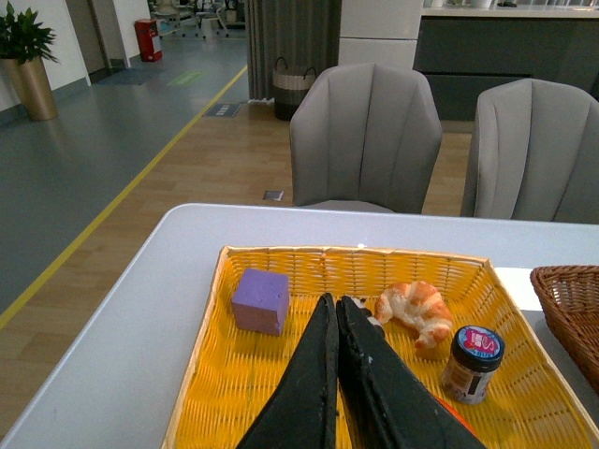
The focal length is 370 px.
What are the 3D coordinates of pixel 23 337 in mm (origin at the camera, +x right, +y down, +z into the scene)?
(-1104, 433, 1486)

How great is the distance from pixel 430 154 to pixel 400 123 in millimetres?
126

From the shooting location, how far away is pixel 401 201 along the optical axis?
1.18 metres

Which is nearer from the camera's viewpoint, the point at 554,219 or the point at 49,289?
the point at 554,219

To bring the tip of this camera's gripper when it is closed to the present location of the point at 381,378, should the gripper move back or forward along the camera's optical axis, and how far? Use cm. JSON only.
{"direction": "back", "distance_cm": 3.4}

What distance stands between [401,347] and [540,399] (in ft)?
0.51

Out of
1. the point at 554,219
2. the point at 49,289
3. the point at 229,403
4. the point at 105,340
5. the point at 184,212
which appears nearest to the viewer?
the point at 229,403

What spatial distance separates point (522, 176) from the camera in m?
1.01

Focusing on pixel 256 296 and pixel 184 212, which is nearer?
pixel 256 296

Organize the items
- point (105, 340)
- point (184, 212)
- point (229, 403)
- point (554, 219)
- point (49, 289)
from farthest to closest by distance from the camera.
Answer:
point (49, 289)
point (554, 219)
point (184, 212)
point (105, 340)
point (229, 403)

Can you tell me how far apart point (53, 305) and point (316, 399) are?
6.334 ft

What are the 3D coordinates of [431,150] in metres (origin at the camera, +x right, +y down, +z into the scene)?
(0.373, -0.222, 1.041)

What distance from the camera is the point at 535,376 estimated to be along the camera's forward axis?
396 mm

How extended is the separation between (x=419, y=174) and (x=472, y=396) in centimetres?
78.8

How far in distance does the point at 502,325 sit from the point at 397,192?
74.5 cm

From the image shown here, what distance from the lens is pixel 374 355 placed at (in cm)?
7.3

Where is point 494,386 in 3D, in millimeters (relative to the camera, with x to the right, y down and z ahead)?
(225, 181, 425)

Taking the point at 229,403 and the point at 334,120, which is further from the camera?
the point at 334,120

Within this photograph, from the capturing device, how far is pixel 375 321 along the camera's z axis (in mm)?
475

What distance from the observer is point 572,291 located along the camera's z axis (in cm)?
52.2

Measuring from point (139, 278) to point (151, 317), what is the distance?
0.10 meters

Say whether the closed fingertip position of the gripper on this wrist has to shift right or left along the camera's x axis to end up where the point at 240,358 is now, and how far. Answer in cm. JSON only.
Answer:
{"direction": "left", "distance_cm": 8.1}

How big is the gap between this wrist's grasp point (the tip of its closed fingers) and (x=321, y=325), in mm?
20

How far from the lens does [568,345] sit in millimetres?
454

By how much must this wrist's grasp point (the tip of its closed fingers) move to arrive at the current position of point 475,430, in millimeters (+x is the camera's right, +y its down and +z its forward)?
(175, 187, 282)

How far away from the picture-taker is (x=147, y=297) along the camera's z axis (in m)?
0.57

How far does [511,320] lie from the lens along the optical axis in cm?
45.6
